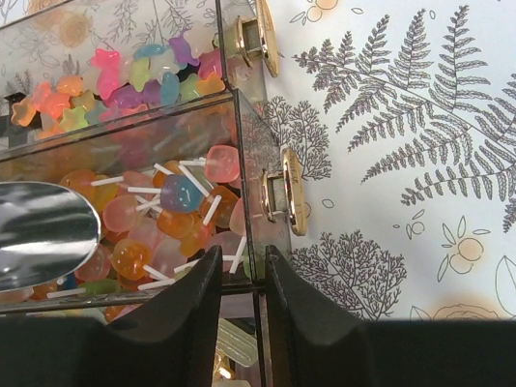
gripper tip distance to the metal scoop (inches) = 5
